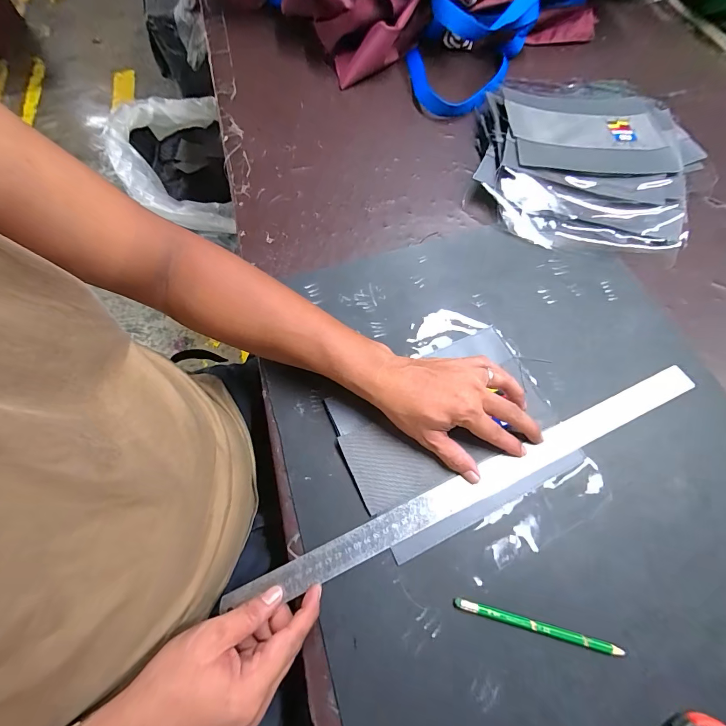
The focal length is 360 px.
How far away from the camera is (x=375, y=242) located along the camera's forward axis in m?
0.496

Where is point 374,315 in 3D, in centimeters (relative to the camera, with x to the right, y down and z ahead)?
(1.4, -5.9, 44.4)

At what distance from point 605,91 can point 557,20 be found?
0.586 ft

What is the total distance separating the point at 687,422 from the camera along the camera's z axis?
37.6 centimetres

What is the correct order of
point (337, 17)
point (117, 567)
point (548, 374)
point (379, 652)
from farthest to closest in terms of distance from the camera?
point (337, 17) > point (548, 374) > point (379, 652) > point (117, 567)

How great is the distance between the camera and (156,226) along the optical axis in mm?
330

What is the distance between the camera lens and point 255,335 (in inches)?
14.01

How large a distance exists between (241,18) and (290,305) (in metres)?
0.777

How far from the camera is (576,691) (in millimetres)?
288

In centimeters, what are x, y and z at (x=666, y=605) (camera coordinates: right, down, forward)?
(26.4, 21.1, 31.1)

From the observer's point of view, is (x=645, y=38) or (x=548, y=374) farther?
(x=645, y=38)

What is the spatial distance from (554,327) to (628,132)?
33.8 centimetres

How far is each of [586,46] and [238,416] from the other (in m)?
0.897

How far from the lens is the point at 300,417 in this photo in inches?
15.49

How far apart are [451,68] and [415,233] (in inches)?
17.97

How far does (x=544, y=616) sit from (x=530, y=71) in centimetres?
84.9

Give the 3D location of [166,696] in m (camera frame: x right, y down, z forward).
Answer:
(-0.131, 0.223, 0.239)

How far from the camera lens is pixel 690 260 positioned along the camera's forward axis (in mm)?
459

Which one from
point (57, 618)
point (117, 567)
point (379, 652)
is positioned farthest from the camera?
point (379, 652)

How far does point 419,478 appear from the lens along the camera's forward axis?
35.8 cm

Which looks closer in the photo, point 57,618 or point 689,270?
point 57,618

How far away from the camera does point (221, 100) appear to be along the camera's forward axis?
63.0 cm

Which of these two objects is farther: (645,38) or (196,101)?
(196,101)
